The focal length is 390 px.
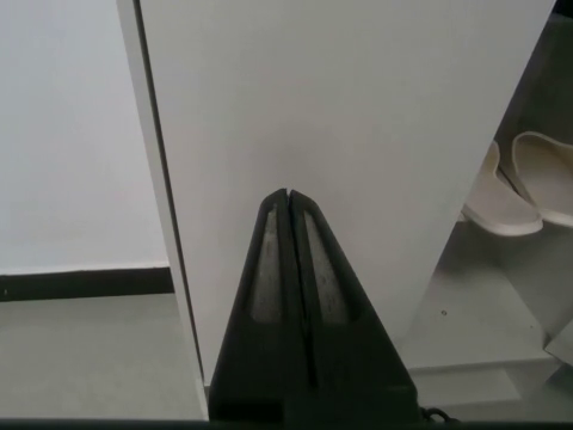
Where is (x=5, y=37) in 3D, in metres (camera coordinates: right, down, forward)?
(-0.345, -0.218, 0.458)

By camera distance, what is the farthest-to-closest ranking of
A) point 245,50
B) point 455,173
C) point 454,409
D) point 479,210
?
point 454,409, point 479,210, point 455,173, point 245,50

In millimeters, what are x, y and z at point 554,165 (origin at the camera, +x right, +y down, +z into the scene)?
(328, -61, 508)

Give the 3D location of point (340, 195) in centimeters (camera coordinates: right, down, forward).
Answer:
(4.2, -1.6, 31.7)

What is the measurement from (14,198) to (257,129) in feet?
1.77

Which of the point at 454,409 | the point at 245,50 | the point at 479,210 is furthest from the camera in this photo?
the point at 454,409

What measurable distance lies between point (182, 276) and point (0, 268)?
1.859ft

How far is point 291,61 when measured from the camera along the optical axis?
24.1 cm

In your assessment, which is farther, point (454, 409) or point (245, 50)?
point (454, 409)

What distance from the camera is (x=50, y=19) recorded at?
0.45 meters

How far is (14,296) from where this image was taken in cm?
72.8

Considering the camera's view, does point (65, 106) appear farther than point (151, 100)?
Yes

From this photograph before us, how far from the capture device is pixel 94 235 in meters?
0.67

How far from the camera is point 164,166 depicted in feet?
0.89

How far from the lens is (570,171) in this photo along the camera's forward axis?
1.653 ft

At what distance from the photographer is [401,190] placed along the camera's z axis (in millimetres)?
325

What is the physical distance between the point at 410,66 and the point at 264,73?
0.09 metres

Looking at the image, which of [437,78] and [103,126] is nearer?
[437,78]

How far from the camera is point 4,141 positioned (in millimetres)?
539

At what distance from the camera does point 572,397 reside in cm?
68.3

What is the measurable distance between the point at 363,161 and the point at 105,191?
1.545ft

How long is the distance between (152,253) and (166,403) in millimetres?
257

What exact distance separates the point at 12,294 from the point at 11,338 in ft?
0.29
